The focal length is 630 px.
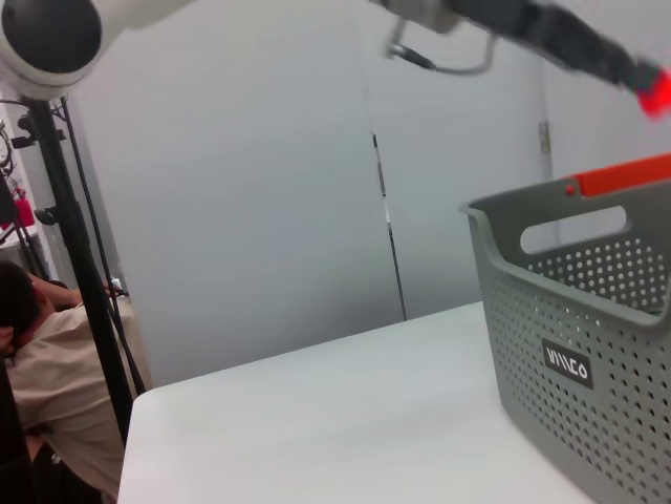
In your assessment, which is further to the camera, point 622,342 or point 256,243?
point 256,243

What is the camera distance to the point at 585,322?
0.395m

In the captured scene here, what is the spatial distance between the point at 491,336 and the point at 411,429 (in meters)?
0.119

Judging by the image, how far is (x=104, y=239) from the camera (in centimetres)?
120.7

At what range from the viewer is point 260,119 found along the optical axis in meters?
0.911

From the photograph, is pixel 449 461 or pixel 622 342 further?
pixel 449 461

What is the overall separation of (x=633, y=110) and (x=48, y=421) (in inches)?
48.95

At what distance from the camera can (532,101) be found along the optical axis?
0.925m

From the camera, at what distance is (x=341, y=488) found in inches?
20.70

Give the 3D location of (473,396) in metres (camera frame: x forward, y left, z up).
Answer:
(0.636, -0.132, -0.141)

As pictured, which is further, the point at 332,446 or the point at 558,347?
the point at 332,446

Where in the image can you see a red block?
[656, 97]

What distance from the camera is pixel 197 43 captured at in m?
0.876

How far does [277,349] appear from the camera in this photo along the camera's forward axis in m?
0.984

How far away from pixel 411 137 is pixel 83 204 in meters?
0.648

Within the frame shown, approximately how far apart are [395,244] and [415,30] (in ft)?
1.008

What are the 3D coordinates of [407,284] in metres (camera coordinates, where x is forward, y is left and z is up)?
(0.987, -0.103, -0.045)

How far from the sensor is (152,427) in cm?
70.3
